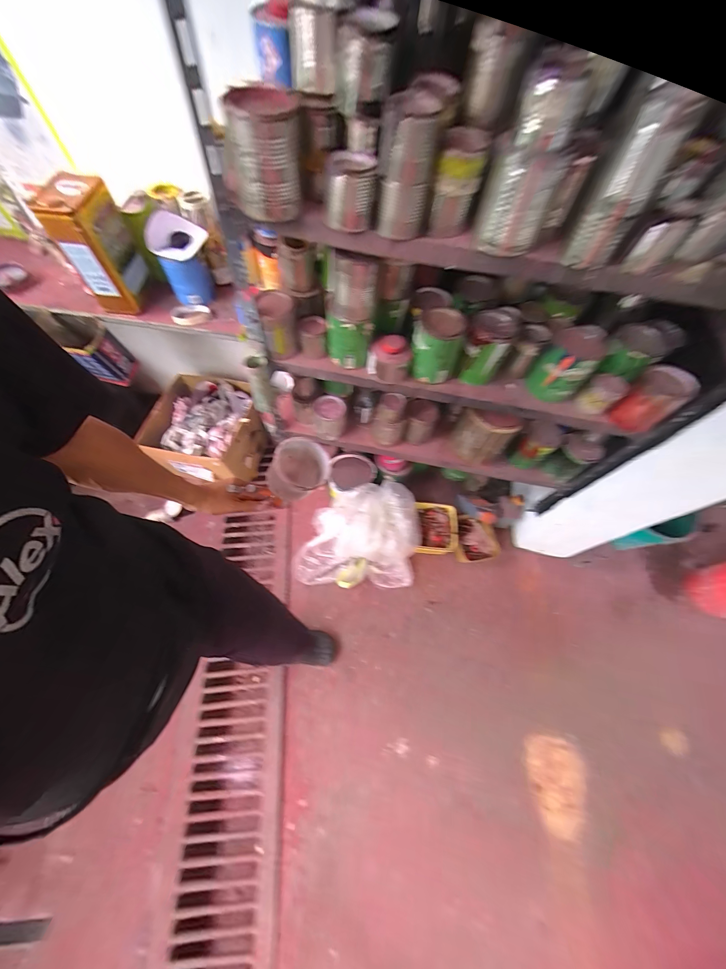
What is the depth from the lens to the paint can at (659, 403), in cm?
70.1
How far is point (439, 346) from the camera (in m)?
0.673
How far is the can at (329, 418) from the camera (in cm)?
98.5
